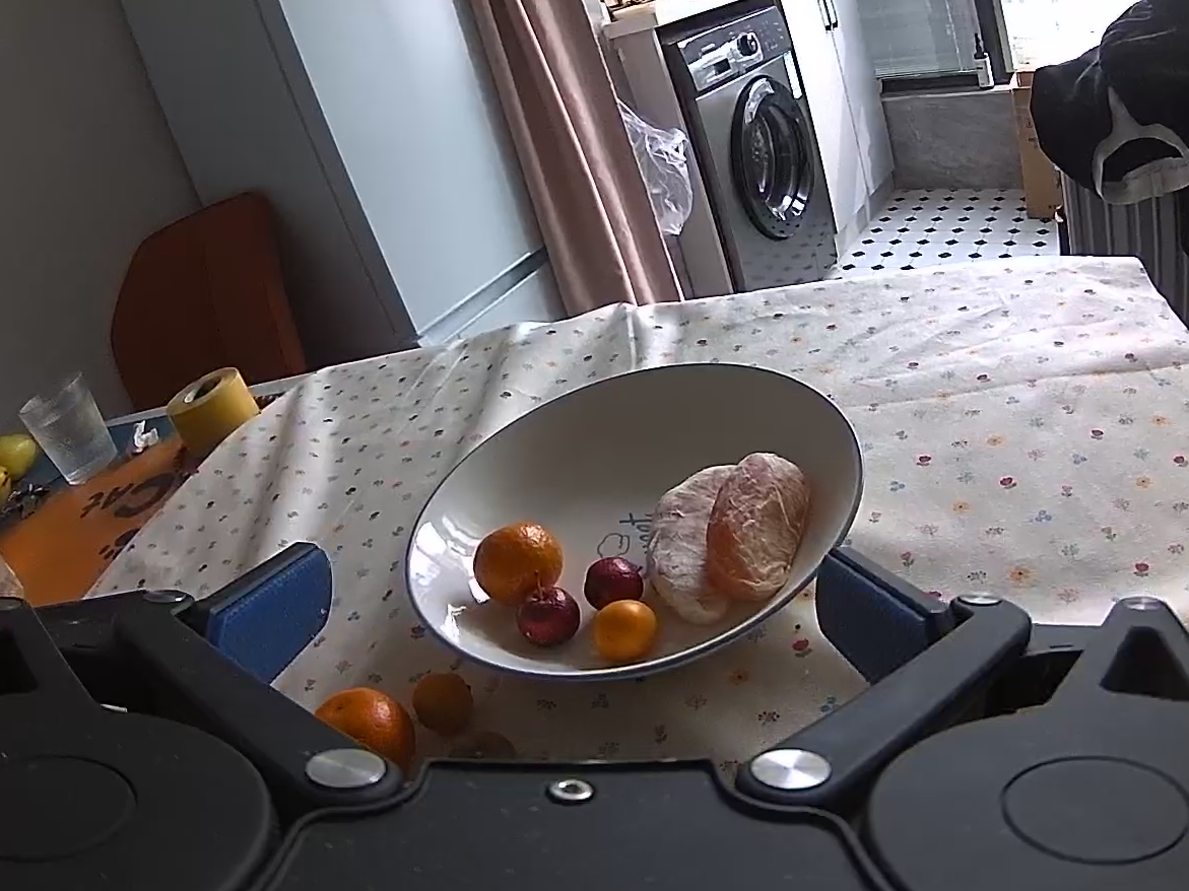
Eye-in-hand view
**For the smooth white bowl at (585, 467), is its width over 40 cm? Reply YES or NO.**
NO

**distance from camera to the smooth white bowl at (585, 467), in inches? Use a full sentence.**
The range from the camera to the smooth white bowl at (585, 467) is 15.7 in.

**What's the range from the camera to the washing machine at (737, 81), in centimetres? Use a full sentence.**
The estimated depth of the washing machine at (737, 81) from the camera is 175.3 cm.

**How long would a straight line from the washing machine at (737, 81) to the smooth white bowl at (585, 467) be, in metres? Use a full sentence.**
distance from the washing machine at (737, 81) to the smooth white bowl at (585, 467) is roughly 1.607 m

